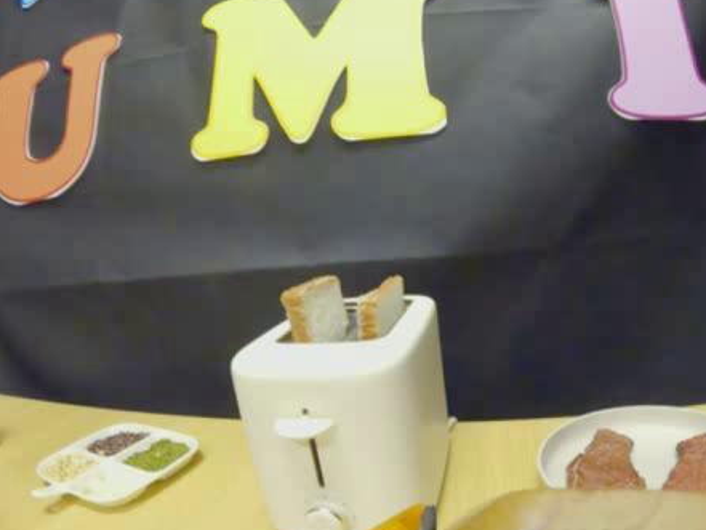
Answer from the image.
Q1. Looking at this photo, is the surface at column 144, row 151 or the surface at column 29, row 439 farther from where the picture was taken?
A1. the surface at column 144, row 151

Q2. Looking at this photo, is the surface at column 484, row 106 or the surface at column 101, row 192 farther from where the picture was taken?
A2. the surface at column 101, row 192

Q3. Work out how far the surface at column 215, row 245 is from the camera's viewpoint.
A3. roughly 70.8 cm

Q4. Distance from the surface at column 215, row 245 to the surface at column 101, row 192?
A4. roughly 23.1 cm

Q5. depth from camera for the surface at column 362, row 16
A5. roughly 67.2 cm

